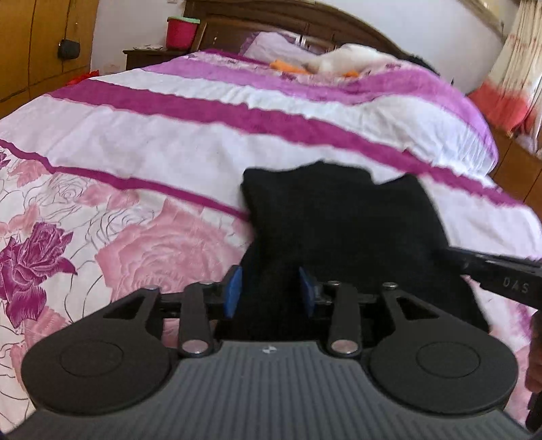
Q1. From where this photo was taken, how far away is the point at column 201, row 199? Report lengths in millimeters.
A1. The camera is 234 mm from the point at column 201, row 199.

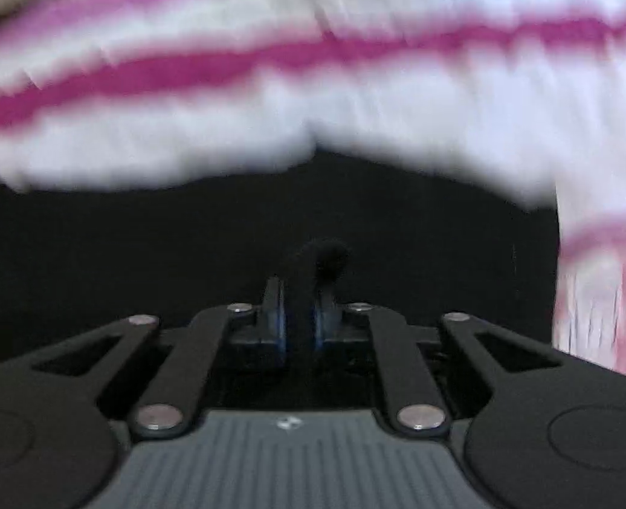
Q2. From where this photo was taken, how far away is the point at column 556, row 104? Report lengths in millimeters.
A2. The camera is 282 mm from the point at column 556, row 104.

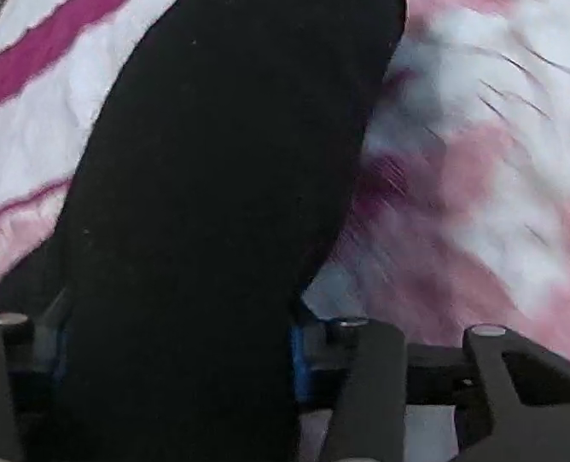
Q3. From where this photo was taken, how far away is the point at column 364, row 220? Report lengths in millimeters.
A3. The camera is 239 mm from the point at column 364, row 220.

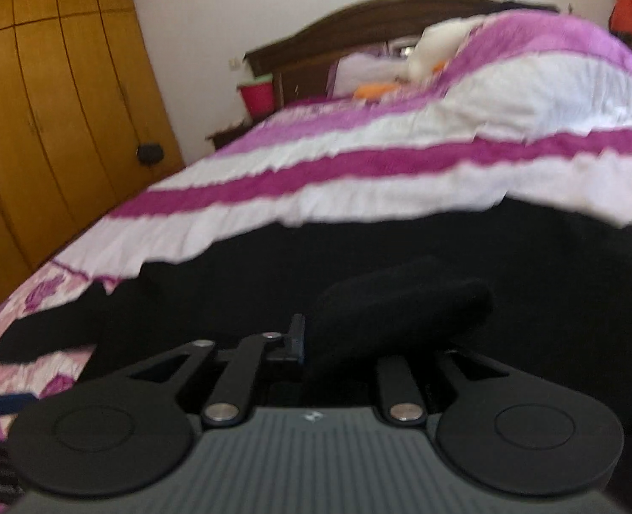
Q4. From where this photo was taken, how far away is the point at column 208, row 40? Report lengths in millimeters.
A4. The camera is 1884 mm from the point at column 208, row 40.

